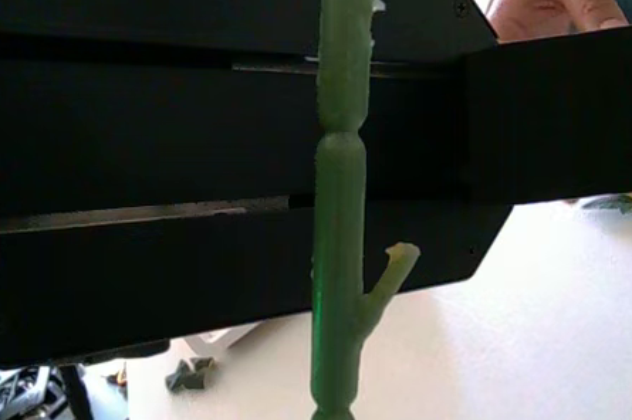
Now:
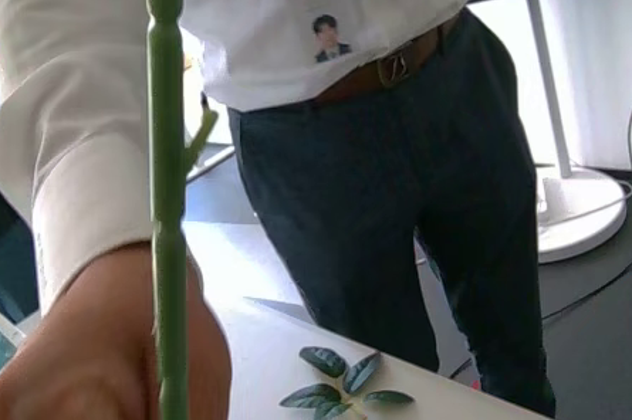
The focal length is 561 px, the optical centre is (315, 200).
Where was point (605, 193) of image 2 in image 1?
out of view
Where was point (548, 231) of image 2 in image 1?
out of view
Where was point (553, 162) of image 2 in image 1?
out of view
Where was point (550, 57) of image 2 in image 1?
out of view
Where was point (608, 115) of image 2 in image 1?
out of view
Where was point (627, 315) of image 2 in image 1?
out of view
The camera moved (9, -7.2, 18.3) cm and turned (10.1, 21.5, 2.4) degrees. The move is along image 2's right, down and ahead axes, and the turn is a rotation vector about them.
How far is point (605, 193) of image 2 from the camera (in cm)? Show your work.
Match in image 1: out of view, so can't triangulate
Estimated depth ≈ 180.4 cm
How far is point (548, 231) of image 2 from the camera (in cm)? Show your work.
Match in image 1: out of view, so can't triangulate
Estimated depth ≈ 174.9 cm
